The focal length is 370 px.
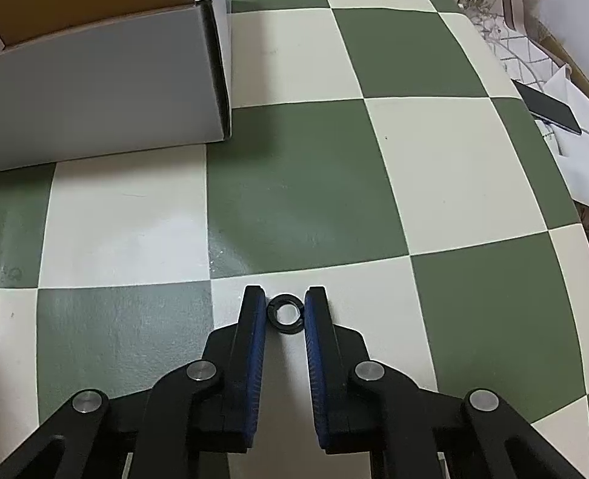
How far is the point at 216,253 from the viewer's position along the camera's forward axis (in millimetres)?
138

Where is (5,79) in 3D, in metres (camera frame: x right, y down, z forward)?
(-0.107, -0.056, 0.097)

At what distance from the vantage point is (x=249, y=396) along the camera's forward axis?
0.07m

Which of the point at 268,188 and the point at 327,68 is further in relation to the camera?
the point at 327,68

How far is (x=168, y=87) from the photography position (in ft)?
0.40

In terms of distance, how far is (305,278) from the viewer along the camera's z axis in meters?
0.14

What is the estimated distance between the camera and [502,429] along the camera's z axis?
56 mm

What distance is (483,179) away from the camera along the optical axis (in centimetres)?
15.6

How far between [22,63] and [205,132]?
0.266 feet

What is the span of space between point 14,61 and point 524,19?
857mm

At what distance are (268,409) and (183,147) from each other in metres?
0.11

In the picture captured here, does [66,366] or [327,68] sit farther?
[327,68]

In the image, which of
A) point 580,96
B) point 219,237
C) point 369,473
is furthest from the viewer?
point 580,96

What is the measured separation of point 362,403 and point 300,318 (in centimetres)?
5.8

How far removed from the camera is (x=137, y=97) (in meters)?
0.12

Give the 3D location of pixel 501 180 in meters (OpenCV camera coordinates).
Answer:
(0.098, -0.025, 0.156)

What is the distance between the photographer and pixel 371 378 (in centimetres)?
7.4

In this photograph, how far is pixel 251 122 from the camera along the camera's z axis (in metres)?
0.16

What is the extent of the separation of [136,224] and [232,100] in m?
0.07

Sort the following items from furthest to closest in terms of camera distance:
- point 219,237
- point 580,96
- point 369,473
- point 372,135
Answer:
1. point 580,96
2. point 372,135
3. point 219,237
4. point 369,473

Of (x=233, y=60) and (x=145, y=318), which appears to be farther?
(x=233, y=60)

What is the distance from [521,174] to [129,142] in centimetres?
18.4

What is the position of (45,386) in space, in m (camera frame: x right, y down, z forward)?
(-0.096, 0.060, 0.114)
